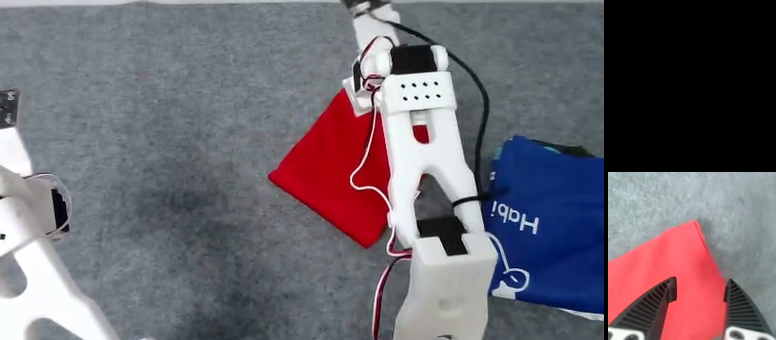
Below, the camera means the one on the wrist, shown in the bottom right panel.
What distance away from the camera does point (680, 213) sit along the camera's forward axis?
0.21 m

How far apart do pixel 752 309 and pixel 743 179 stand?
0.629 ft

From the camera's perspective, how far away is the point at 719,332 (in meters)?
0.20

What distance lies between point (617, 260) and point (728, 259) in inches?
5.72

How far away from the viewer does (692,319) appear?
0.644ft

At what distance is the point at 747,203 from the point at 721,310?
150 mm

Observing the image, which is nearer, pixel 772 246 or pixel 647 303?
pixel 647 303

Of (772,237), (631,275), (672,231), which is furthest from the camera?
(772,237)

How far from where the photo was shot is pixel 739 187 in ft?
0.73

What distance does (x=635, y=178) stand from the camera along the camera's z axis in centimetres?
19.9

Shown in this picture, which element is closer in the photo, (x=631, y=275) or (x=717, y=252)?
(x=631, y=275)

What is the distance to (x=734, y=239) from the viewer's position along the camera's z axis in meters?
0.22

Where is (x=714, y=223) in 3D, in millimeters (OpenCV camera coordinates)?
(31, -45, 216)

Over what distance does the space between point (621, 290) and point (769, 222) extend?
216mm

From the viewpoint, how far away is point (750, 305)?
0.325ft

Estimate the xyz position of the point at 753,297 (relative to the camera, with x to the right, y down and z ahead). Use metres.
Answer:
(0.087, 0.059, 0.226)

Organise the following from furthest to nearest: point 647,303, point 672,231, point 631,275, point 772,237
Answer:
point 772,237
point 672,231
point 631,275
point 647,303

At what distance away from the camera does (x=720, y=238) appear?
0.714 ft

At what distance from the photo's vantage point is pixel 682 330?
19.5 centimetres

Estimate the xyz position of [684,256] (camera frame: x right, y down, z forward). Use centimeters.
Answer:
(-1.0, 0.1, 21.0)

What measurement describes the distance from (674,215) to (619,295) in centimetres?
11.9

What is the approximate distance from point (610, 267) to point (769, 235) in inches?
8.64

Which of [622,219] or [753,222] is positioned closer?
[622,219]
